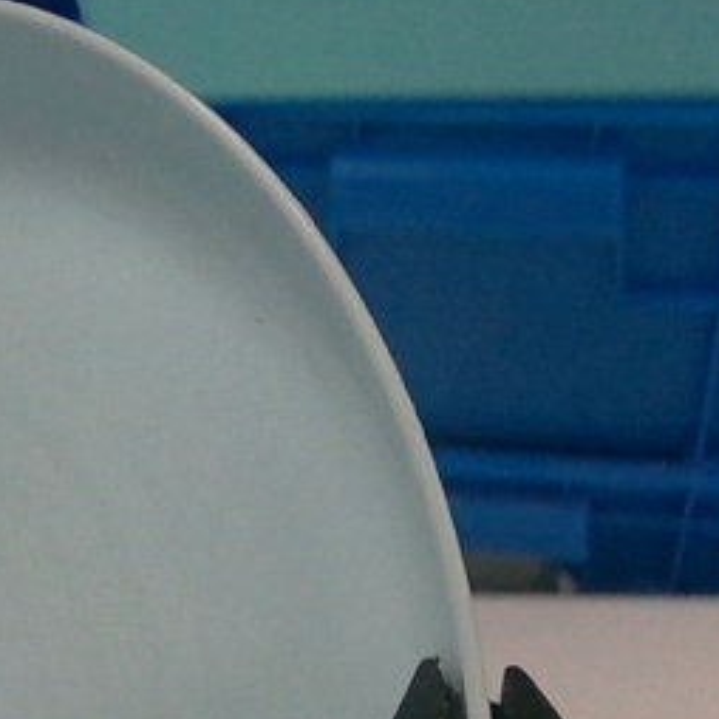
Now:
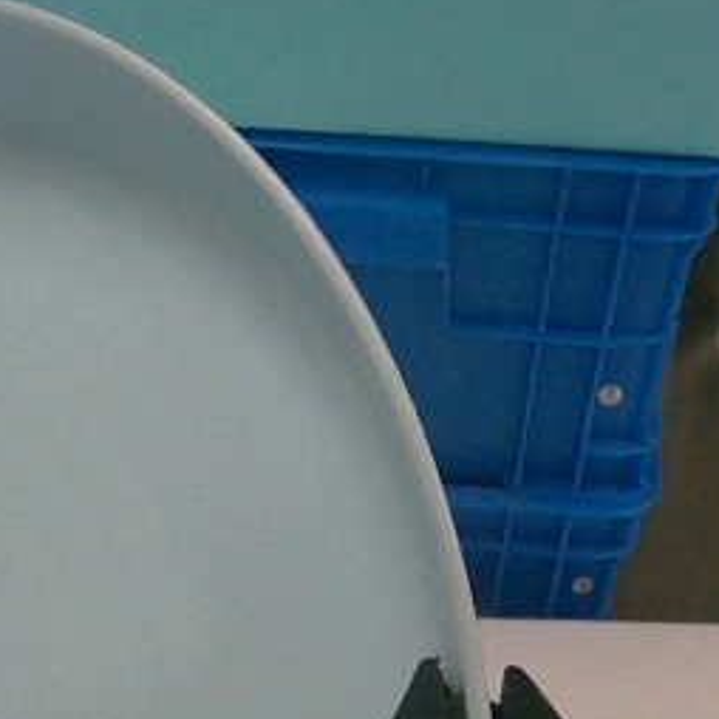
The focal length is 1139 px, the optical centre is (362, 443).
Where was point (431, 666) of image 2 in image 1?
on the gripper
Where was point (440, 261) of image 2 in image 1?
[614, 232]
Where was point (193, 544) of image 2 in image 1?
moved
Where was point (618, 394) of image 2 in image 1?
out of view
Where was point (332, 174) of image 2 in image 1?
[494, 143]
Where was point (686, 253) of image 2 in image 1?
out of view
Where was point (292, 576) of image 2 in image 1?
moved
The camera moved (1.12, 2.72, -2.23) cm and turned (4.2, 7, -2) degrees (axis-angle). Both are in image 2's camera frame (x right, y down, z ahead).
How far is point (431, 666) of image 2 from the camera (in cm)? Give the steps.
Same point in image 1: it moves with the camera, so can't triangulate
Depth ~ 9.2 cm
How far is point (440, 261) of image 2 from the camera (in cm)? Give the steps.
Same point in image 1: (614, 232)
Lens distortion: small
Without the rotation = (614, 232) rotated by (-4.2, -7, 2) degrees = (475, 327)
Parallax in y = 327 - 261 = 66 px
Pixels from centre = 327 - 443 = -116 px
Depth = (focal length * move down - pixels from centre * move ahead) / parallax = (1139 * 2.72 - (-116) * (-2.23)) / 66 = (3098.08 - 258.68) / 66 = 2839.4 / 66 = 43.0 cm
